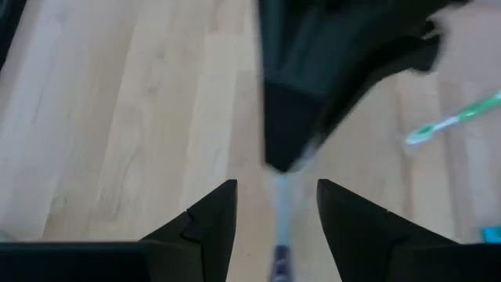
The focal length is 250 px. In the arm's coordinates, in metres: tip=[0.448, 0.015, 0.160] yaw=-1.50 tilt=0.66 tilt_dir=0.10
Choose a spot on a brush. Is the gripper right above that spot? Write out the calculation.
Brush: pixel (280, 211)
Where the gripper would land: (266, 209)
Gap right in the image ≈ 0.015 m
Gap up in the image ≈ -0.002 m
Image right, in the arm's axes = (cos(yaw), sin(yaw)) = (cos(-1.50), sin(-1.50)) = (0.071, -0.997)
Image up, in the arm's axes = (-sin(yaw), cos(yaw)) = (0.997, 0.071)
Move = gap right * image right + gap up * image up = 0.015 * (0.071, -0.997) + (-0.002) * (0.997, 0.071) = (-0.001, -0.015) m
Goal = tip + move = (0.448, 0.015) + (-0.001, -0.015) = (0.447, 0.000) m
Distance to move = sqrt((-0.001)^2 + (-0.015)^2) = 0.015 m
Lined up (within 0.02 m)? 0.015 < 0.02, so yes
